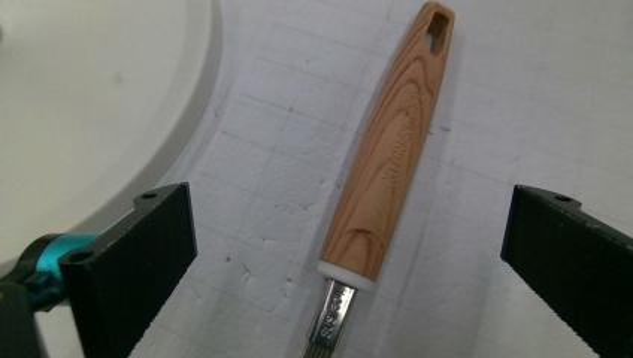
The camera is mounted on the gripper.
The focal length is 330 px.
Identify whichever of the spot at (336, 26) and the spot at (220, 305) lies farther from the camera.
Answer:
spot at (336, 26)
Estimate the camera's range to the handle at pixel (388, 157). (Unit: millimeters)
Answer:
112
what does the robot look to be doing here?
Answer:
It seems to be lining up its gripper to pick up a utensil.
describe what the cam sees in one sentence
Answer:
A tool with a wood-grain handle lies on a white surface with faint grid lines, between two black gripper jaws, with part of a rounded white object at the left.
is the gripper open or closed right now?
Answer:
Open
So how far away from us is the spot at (250, 194) in this picture (millimeters)?
Answer:
131
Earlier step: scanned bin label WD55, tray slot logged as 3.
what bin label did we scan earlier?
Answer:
The bin label scanned earlier was WD55.
